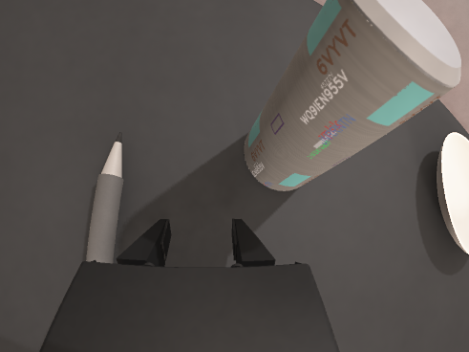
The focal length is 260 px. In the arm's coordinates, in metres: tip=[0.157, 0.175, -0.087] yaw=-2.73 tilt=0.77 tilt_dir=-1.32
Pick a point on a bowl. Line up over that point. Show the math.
Bowl: at (465, 194)
Where the gripper would land if it went straight down: (199, 228)
Error right in the picture ≈ 0.310 m
Error up in the picture ≈ 0.020 m
Picture right, in the arm's axes = (cos(yaw), sin(yaw)) = (cos(-2.73), sin(-2.73)) = (-0.916, -0.400)
Picture up, in the arm's axes = (-sin(yaw), cos(yaw)) = (0.400, -0.916)
Move = error right × picture right + error up × picture up = 0.310 × (-0.916, -0.400) + 0.020 × (0.400, -0.916) = (-0.276, -0.142) m
New position = tip + move = (0.157, 0.175) + (-0.276, -0.142) = (-0.119, 0.033) m
Length of the move = √((-0.276)² + (-0.142)²) = 0.310 m
Lined up to begin with (within 0.02 m)? 0.310 ≥ 0.02, so no
